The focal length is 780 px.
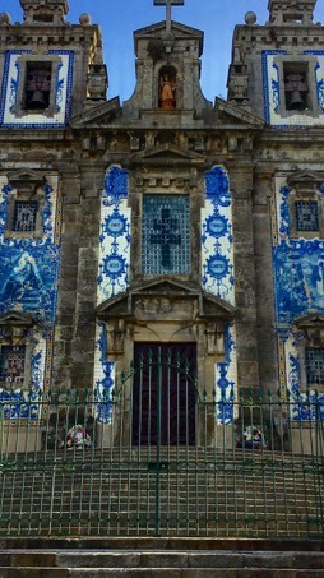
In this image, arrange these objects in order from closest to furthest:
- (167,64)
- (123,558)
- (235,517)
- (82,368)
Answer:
(123,558)
(235,517)
(82,368)
(167,64)

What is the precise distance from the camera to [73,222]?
2012cm

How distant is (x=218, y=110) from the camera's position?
21.0m

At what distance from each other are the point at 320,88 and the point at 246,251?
5.89 metres

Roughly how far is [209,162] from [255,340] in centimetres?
501

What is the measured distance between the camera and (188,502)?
9.69 meters

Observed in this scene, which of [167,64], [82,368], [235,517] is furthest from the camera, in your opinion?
[167,64]

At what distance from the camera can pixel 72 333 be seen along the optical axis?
18.9 meters

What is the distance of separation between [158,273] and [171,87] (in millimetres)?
5932

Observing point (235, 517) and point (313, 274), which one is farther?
point (313, 274)

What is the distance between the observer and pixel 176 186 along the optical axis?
2021cm

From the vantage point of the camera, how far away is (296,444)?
697 inches

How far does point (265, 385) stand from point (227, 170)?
5.80 m

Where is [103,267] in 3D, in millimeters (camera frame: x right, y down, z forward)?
(-1438, -539, 19354)

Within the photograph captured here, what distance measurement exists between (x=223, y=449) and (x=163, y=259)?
8722mm

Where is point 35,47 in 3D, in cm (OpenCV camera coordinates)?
(-369, -700, 2261)

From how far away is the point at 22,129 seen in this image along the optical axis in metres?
21.1

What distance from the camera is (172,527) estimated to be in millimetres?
9892

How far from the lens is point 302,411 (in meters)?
18.0

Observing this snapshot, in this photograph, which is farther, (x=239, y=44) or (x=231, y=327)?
(x=239, y=44)

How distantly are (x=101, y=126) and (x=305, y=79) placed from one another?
633 cm

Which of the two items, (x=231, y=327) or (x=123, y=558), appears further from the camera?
(x=231, y=327)

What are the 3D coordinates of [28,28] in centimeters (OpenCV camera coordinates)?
(-388, -758, 2267)
